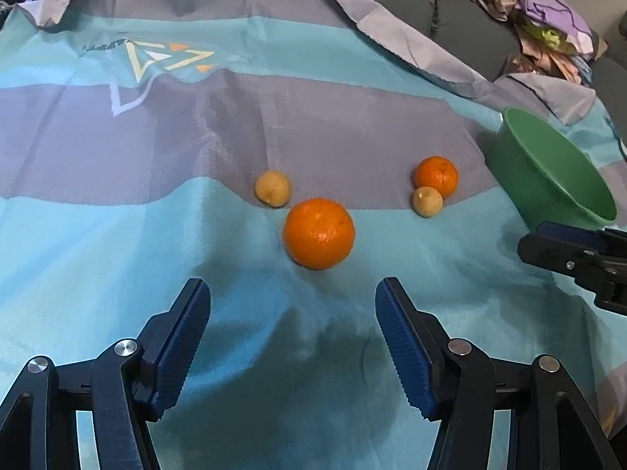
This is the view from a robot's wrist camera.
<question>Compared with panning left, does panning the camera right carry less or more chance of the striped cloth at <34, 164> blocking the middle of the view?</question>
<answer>less</answer>
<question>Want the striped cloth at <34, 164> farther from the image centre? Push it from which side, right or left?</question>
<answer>right</answer>
